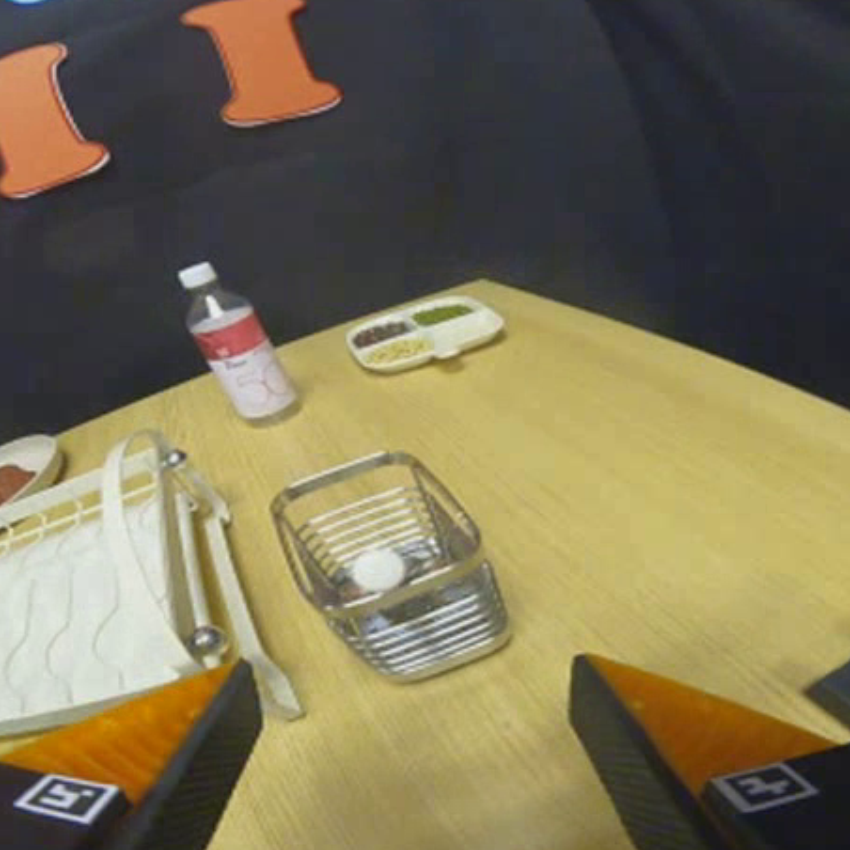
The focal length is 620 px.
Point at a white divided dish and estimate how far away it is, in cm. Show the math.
Pixel: (437, 341)
Edges: (349, 351), (497, 314)
Span in the image = √((497 − 349)² + (351 − 314)²) = 153 px
Actual span ≈ 16.3 cm
Depth = focal length × actual span / span in the image = 620 × 16.3 / 153 = 66.1 cm
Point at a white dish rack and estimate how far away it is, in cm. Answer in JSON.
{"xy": [36, 613], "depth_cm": 38.5}
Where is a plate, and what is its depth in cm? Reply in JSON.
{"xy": [36, 444], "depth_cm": 65.4}
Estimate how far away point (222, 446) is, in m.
0.561
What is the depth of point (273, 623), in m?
0.340
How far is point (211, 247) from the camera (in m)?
0.699
